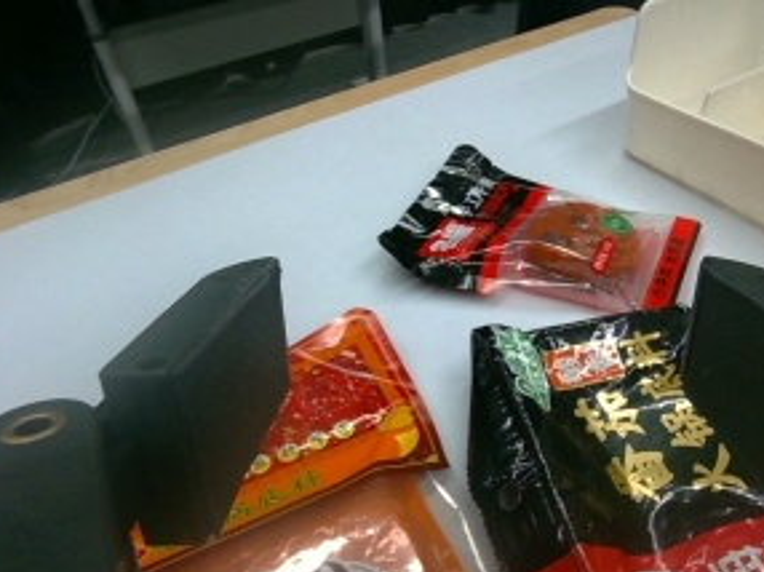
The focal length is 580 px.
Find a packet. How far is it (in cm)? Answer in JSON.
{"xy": [492, 231], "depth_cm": 31.5}
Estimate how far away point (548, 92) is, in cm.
47.4
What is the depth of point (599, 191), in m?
0.370
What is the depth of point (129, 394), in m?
0.070
